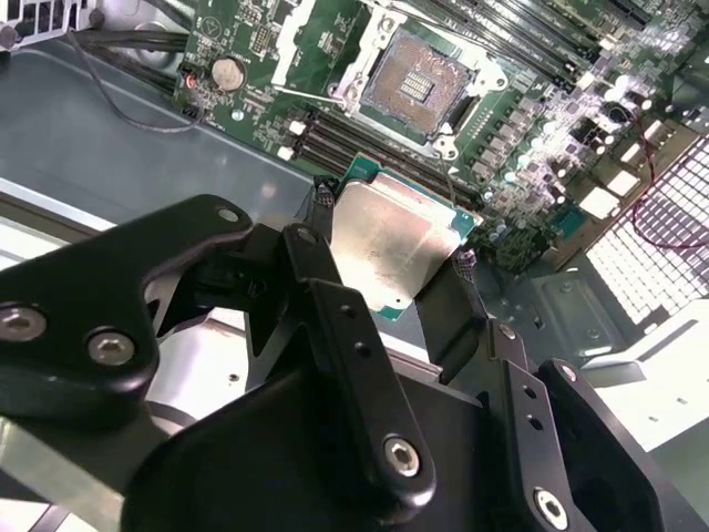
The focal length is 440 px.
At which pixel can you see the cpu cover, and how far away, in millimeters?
(351, 61), 282 millimeters

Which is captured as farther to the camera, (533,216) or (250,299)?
(533,216)

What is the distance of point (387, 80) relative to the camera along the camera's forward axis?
0.931ft

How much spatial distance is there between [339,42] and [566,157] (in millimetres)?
179

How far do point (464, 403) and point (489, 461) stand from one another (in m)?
0.014

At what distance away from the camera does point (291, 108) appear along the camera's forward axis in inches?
11.82

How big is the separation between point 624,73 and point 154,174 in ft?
0.974

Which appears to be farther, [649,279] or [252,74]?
[252,74]

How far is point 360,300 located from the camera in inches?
3.70

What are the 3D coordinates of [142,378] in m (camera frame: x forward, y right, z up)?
(0.062, -0.030, -0.016)

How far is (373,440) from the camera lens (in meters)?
0.063

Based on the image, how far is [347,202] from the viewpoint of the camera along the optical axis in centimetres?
14.0

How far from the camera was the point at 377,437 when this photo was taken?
64mm

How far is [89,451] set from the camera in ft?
0.190

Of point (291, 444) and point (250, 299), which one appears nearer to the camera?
point (291, 444)

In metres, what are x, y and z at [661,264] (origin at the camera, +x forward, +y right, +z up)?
(0.258, 0.184, -0.001)

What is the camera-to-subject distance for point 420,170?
31.9cm

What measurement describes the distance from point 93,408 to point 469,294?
4.24 inches
